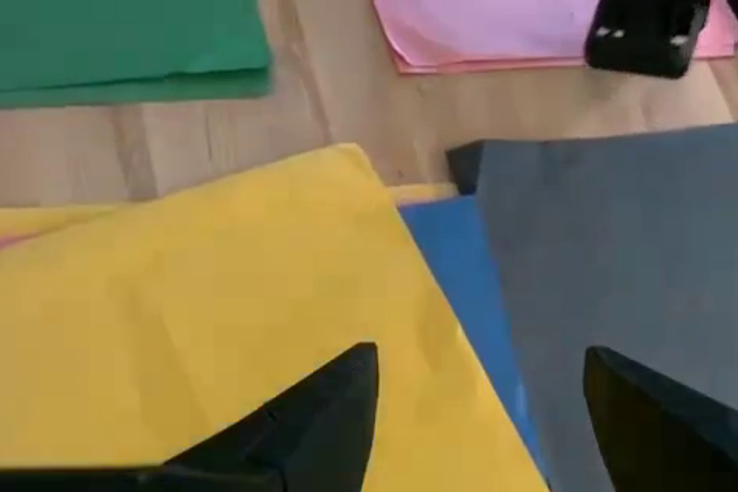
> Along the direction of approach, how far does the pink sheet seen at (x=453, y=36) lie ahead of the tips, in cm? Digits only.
25.2
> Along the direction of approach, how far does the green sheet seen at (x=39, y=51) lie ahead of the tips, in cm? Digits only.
16.0
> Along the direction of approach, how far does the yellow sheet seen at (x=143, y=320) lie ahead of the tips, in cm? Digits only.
9.8
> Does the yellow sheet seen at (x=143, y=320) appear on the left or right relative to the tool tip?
left
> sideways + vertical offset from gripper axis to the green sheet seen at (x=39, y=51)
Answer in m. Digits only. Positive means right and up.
(-0.198, 0.074)
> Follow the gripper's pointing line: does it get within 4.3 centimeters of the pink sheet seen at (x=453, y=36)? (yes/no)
no
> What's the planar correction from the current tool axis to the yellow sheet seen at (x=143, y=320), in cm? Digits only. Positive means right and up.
(-13.7, -3.5)
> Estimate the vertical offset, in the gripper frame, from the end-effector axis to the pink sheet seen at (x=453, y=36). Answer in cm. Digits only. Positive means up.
8.9
